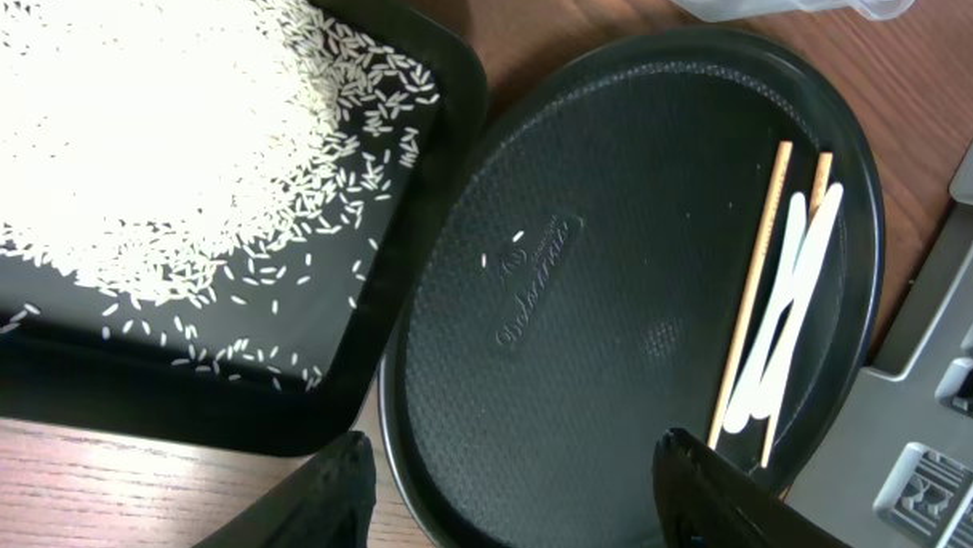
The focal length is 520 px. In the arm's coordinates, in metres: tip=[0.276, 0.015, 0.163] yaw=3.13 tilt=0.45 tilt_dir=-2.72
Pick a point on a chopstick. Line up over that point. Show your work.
Chopstick: at (784, 153)
Spot straight below the gripper: (369, 254)
Error right in the image ≈ 0.258 m
Error up in the image ≈ 0.045 m
Image right, in the arm's axes = (cos(yaw), sin(yaw)) = (cos(3.13), sin(3.13)) = (-1.000, 0.012)
Image up, in the arm's axes = (-sin(yaw), cos(yaw)) = (-0.012, -1.000)
Move = error right × image right + error up × image up = 0.258 × (-1.000, 0.012) + 0.045 × (-0.012, -1.000) = (-0.259, -0.042) m
Target = tip + move = (0.276, 0.015) + (-0.259, -0.042) = (0.017, -0.027) m
Length of the move = √((-0.259)² + (-0.042)²) = 0.262 m
Lined up before the move (within 0.02 m)? 0.262 ≥ 0.02, so no
